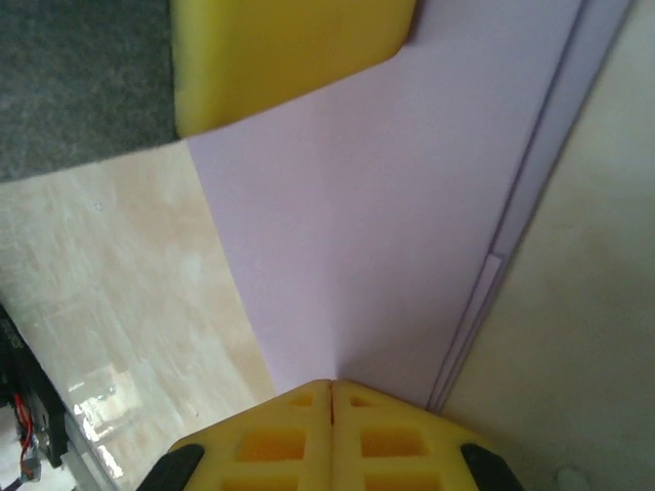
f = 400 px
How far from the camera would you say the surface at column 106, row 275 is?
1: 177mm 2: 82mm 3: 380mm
1
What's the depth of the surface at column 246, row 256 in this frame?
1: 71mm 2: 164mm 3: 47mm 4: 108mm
4
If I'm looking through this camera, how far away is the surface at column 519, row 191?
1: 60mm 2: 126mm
1
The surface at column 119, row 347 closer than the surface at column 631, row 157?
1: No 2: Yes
1
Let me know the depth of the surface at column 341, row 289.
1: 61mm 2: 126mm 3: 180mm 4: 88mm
4
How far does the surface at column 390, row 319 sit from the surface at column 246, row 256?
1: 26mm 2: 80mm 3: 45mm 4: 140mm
3
